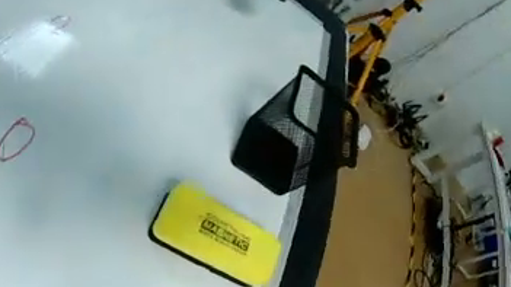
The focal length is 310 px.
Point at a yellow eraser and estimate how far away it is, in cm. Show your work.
Pixel: (194, 225)
Edges: (204, 264), (232, 212)
Span in pixels = √((232 − 204)² + (264 − 212)²) = 59 px
Real span ≈ 4.9 cm
Distance = focal length × real span / span in pixels = 310 × 4.9 / 59 = 25.7 cm
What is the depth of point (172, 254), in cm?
24.8
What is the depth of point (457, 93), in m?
1.976
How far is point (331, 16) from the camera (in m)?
0.582
